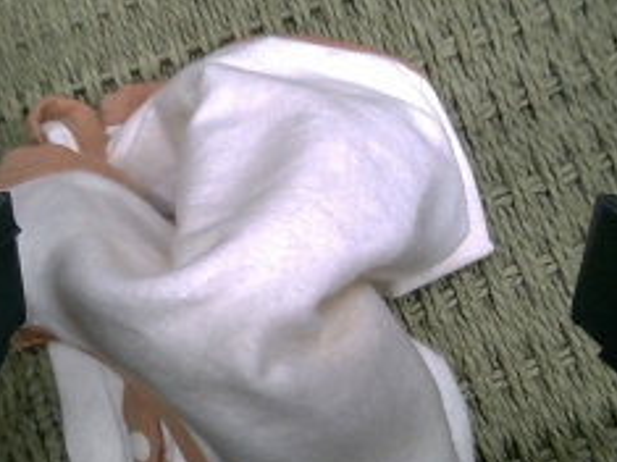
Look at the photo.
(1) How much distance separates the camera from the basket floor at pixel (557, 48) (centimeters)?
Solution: Roughly 18.5 cm.
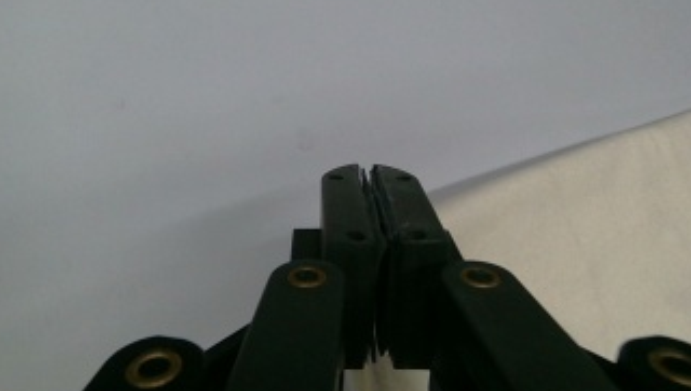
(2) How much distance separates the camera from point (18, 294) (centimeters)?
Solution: Roughly 12.6 cm.
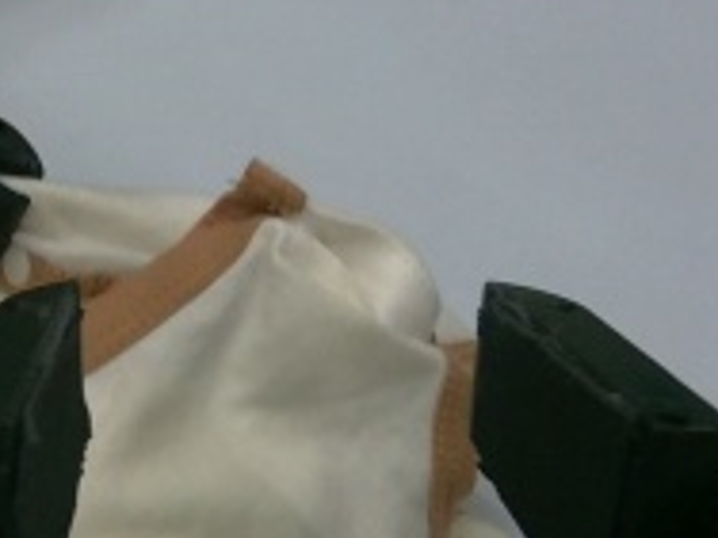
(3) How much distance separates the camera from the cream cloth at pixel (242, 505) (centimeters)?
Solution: Roughly 12.3 cm.
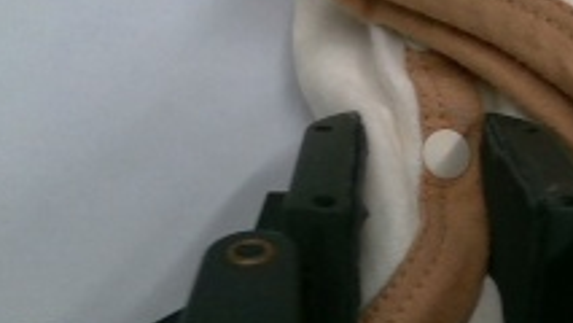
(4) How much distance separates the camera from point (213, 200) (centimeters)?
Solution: Roughly 11.2 cm.
